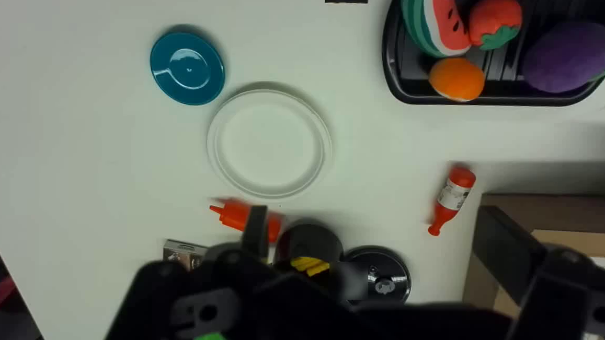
Please give distance of the dish located at (187, 67) from the lid located at (385, 270). Roughly is fine. Reply in plain English. 0.44 meters or so.
Please give distance of the pot located at (309, 241) from the stuffed fruits located at (495, 19). Roughly is fine. Reply in plain English. 0.37 meters or so.
Please give distance of the plate located at (270, 143) from the carton located at (561, 211). Roughly is fine. Reply in plain English. 0.40 meters or so.
